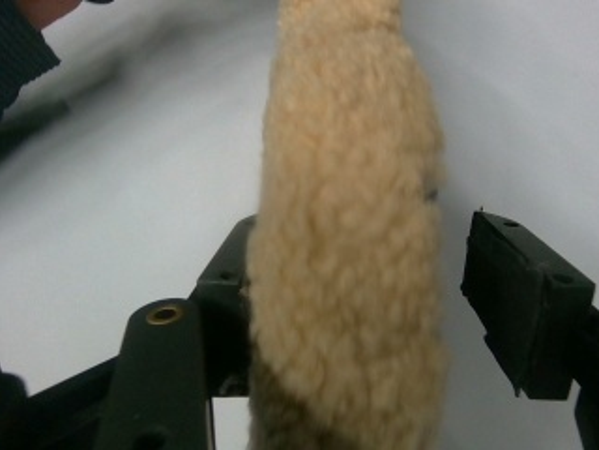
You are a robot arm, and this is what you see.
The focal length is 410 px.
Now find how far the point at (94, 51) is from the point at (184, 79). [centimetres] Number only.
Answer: 8.7
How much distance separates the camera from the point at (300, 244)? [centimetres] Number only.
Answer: 7.2
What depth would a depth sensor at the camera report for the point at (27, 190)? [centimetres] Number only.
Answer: 25.9
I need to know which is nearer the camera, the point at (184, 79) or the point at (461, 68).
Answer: point at (461, 68)
